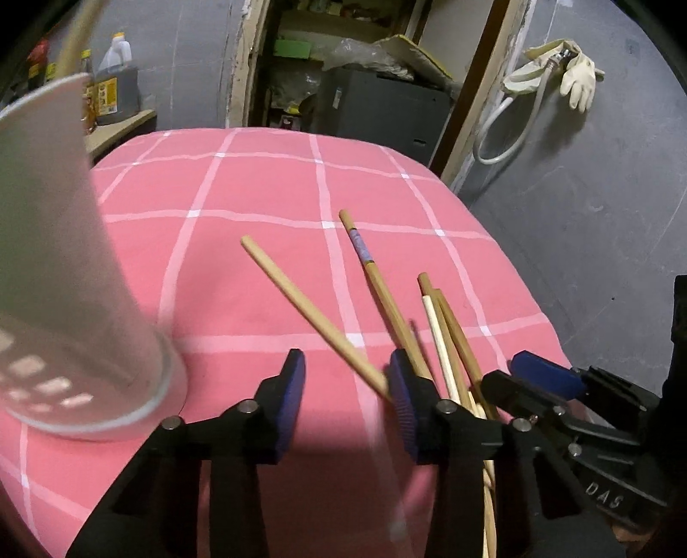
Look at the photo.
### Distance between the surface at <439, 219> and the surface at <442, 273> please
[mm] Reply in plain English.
The surface at <439, 219> and the surface at <442, 273> are 78 mm apart.

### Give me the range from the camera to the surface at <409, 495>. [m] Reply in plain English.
The surface at <409, 495> has a depth from the camera of 0.093 m.

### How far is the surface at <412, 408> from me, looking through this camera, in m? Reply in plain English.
The surface at <412, 408> appears at a camera distance of 0.082 m.

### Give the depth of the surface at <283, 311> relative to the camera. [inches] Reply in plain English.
The surface at <283, 311> has a depth from the camera of 5.7 in.

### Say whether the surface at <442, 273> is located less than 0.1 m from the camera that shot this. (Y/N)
N.

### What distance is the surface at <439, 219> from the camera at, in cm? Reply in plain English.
The camera sees the surface at <439, 219> at a depth of 24.8 cm.

